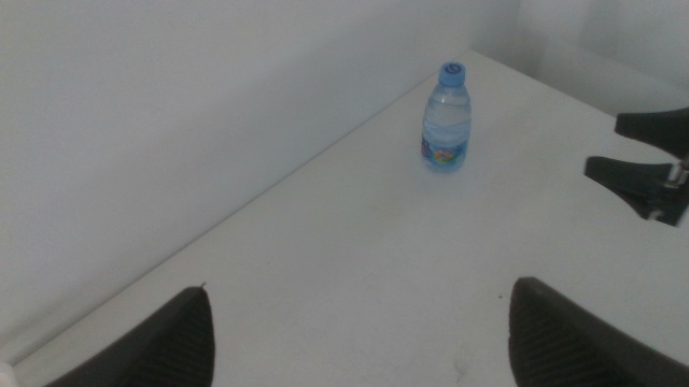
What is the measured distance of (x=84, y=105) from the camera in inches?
18.47

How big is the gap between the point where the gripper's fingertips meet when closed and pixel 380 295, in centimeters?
49.5

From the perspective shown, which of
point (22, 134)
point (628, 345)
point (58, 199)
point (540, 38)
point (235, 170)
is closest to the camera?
point (628, 345)

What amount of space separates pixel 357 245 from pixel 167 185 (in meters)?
0.253

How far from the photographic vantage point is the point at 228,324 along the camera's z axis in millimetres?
602

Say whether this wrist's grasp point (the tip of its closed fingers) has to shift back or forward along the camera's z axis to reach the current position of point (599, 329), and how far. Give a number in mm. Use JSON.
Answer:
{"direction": "back", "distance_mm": 29}

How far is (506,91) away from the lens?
81.4 cm

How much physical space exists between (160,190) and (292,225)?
181 mm

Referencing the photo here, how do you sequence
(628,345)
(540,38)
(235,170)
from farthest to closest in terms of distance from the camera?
(540,38) → (235,170) → (628,345)

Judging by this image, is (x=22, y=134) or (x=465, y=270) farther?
(x=465, y=270)

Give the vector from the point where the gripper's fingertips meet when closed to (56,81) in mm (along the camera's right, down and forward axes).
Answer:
(-266, -131, 318)

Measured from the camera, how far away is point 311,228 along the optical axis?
2.228 feet

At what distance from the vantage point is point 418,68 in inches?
32.25

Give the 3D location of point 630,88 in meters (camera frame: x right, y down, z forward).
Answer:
(0.498, -0.191, 0.869)

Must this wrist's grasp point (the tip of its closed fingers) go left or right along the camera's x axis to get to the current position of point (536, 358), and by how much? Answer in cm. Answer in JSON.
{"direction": "right", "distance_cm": 3.6}

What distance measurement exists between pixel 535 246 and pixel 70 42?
555 mm

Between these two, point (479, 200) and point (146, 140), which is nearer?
point (146, 140)

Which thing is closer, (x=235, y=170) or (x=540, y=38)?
(x=235, y=170)

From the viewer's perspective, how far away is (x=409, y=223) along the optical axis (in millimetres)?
667

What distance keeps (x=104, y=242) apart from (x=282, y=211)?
23.1cm

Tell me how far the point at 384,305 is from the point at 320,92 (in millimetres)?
308

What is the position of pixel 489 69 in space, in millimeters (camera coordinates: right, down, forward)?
(244, -222, 856)

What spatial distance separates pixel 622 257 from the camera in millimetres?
599

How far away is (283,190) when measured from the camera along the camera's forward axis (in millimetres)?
730

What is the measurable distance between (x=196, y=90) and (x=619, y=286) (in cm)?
53.9

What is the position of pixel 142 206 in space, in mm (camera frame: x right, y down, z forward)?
(-250, 13, 591)

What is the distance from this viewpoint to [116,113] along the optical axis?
497 mm
